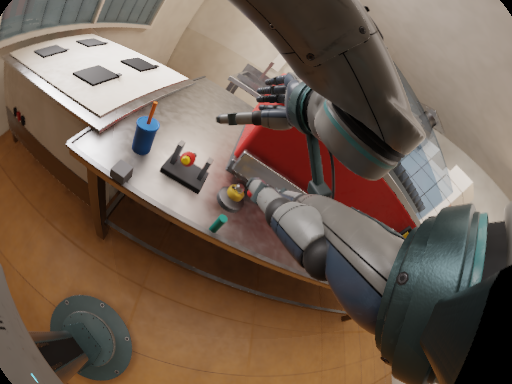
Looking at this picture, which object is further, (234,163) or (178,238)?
(178,238)

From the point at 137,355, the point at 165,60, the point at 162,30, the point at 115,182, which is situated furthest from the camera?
the point at 165,60

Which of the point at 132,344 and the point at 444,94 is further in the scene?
the point at 444,94

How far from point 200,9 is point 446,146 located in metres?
6.326

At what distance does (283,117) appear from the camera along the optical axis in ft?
0.747

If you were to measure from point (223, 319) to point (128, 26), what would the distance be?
136.55 inches

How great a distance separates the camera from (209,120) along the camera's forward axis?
1127 mm

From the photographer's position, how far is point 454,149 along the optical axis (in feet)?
8.015

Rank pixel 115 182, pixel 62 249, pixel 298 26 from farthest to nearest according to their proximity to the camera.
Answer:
1. pixel 62 249
2. pixel 115 182
3. pixel 298 26

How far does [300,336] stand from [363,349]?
1354 mm

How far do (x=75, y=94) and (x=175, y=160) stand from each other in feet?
2.139

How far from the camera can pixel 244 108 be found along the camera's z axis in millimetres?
1673

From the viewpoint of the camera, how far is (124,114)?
0.657 meters

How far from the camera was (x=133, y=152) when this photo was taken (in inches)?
24.44

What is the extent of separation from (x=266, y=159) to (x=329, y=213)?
2.641 feet

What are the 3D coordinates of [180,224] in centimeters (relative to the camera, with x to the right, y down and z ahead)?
(-26.5, 11.4, 61.4)

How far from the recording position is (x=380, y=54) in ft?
0.211

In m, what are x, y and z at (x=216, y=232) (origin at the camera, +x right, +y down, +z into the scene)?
(-0.142, 0.146, 0.653)

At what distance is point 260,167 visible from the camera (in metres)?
0.842

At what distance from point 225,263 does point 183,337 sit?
72.2 cm

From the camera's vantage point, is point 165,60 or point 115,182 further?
point 165,60

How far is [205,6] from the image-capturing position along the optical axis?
96.60 inches

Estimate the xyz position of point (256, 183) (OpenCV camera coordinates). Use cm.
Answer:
(0.0, -0.7, 15.9)
